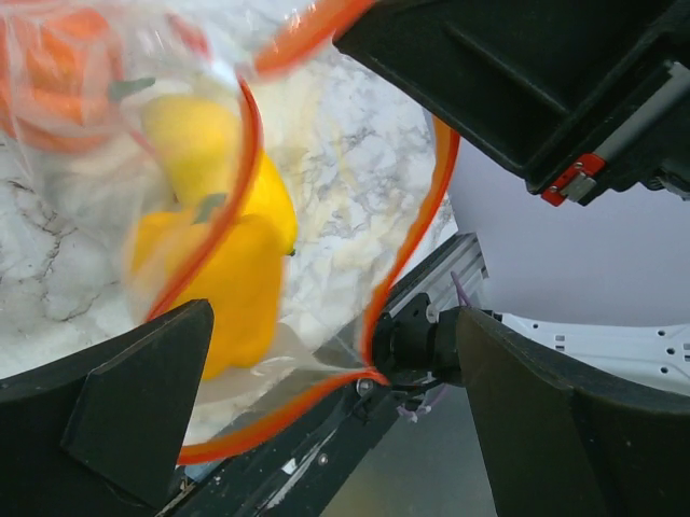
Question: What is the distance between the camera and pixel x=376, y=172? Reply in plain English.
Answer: The estimated depth of pixel x=376, y=172 from the camera is 23.0 inches.

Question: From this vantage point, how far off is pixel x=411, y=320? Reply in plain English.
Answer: In camera coordinates, pixel x=411, y=320 has a depth of 22.7 inches.

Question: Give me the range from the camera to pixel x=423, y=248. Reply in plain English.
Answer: In camera coordinates, pixel x=423, y=248 has a depth of 25.8 inches.

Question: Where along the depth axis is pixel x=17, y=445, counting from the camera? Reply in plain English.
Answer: From the lens, pixel x=17, y=445 is about 2.5 inches away.

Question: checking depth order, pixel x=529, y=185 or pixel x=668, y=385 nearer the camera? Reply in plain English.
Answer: Between pixel x=529, y=185 and pixel x=668, y=385, the lens is nearest to pixel x=529, y=185.

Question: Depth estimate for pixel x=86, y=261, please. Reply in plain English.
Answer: Pixel x=86, y=261 lies at roughly 12.1 inches from the camera.

